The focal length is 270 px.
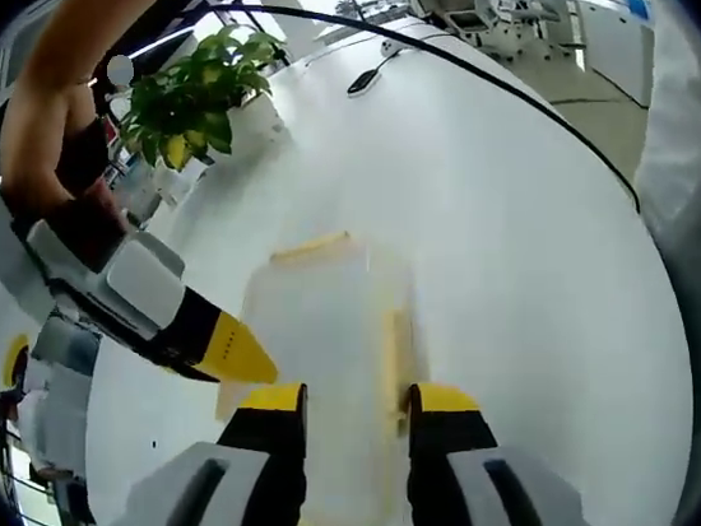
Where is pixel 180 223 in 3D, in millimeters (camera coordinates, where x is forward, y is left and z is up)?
(587, 437, 100)

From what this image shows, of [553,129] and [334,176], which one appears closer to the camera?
[553,129]

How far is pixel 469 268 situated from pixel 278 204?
28.3cm

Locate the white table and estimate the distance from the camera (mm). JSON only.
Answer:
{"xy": [516, 264], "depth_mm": 178}

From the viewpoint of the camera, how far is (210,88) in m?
0.370

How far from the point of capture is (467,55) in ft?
1.362

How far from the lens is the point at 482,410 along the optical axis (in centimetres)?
13.9

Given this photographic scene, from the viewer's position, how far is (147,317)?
76 millimetres

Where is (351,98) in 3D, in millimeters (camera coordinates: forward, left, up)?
(494, 1, 347)

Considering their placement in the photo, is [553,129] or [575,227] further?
[553,129]

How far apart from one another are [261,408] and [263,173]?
1.532 feet

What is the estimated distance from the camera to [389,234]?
0.252m

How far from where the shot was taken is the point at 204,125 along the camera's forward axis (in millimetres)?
395

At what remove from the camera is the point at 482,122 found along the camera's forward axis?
10.93 inches

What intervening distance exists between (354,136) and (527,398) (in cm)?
39.6

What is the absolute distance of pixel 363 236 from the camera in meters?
0.266

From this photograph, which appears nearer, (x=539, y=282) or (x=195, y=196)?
(x=539, y=282)

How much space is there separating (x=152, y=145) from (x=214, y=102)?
0.167 m

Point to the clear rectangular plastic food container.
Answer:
(325, 367)
